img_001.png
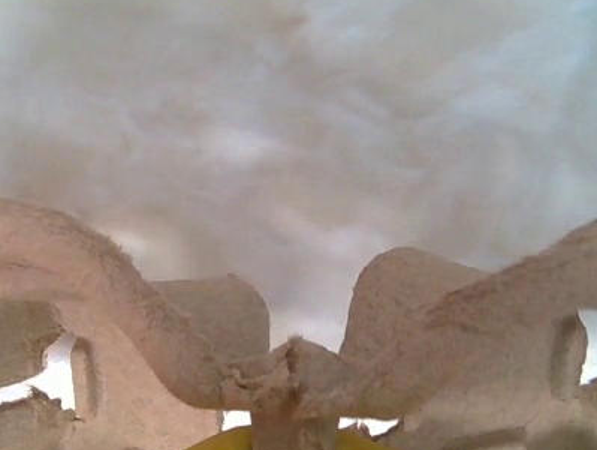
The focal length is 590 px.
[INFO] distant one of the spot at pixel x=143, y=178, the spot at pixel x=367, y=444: the spot at pixel x=143, y=178
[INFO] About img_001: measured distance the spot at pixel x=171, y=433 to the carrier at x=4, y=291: 0.039 m
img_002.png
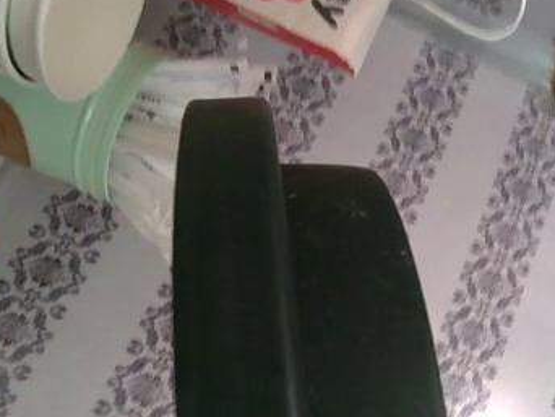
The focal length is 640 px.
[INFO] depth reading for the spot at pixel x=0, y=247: 0.620 m
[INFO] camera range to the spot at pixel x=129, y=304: 0.612 m
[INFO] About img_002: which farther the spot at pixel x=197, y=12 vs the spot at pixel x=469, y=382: the spot at pixel x=197, y=12
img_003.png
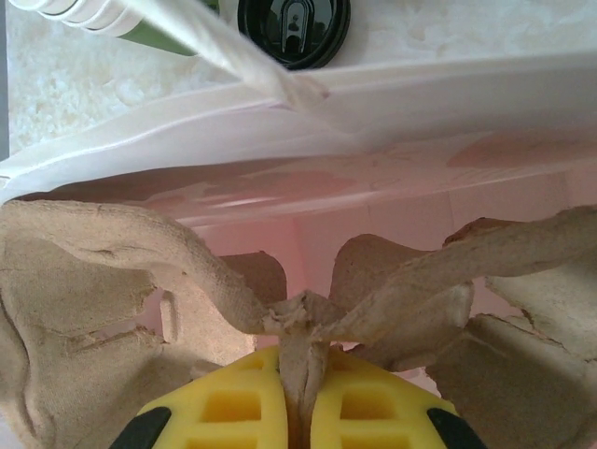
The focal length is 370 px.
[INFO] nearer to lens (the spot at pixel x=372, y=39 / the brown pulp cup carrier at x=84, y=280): the brown pulp cup carrier at x=84, y=280
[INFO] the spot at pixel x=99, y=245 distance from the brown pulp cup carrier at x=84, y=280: 0.028 m
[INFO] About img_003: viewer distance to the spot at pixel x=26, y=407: 0.105 m
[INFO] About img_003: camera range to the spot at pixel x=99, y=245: 0.086 m
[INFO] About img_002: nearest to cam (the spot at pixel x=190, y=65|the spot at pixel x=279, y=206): the spot at pixel x=279, y=206
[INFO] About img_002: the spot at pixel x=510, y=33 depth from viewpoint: 0.730 m
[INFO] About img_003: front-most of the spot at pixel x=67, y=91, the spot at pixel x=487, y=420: the spot at pixel x=487, y=420
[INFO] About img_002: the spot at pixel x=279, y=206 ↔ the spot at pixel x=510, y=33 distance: 0.758 m
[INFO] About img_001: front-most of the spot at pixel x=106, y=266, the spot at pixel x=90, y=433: the spot at pixel x=106, y=266
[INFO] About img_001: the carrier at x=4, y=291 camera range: 0.089 m
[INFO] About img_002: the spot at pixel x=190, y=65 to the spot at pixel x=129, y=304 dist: 0.281 m
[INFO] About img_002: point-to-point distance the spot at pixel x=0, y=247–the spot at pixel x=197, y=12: 0.328 m
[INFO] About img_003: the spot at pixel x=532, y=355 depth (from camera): 0.106 m
